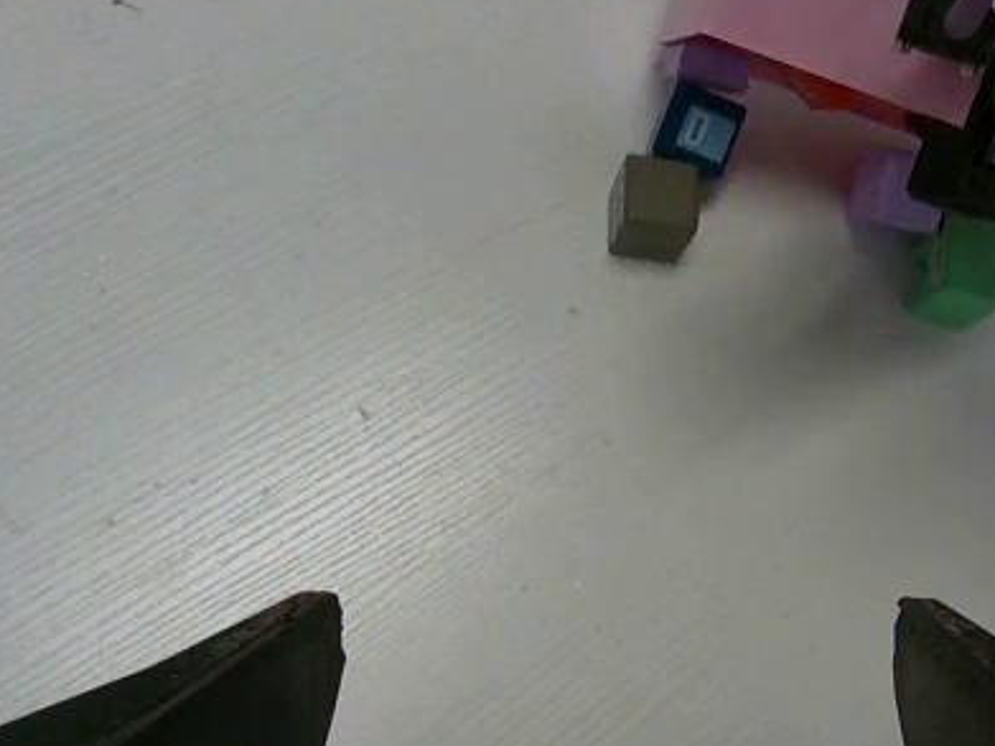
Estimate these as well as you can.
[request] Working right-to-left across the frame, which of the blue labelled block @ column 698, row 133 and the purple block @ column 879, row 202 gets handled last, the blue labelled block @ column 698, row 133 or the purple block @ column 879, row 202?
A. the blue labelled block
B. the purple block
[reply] A.
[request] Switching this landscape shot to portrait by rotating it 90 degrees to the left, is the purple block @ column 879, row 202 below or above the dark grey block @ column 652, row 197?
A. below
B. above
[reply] B.
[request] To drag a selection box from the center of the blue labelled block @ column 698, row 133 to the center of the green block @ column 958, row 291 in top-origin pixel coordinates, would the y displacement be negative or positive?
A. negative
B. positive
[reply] B.
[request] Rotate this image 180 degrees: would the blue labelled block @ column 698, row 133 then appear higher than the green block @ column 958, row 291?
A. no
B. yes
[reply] A.
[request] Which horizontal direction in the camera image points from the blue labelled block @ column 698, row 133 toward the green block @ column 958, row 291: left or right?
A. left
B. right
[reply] B.
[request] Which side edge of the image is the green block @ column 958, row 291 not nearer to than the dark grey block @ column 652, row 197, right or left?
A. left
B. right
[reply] A.
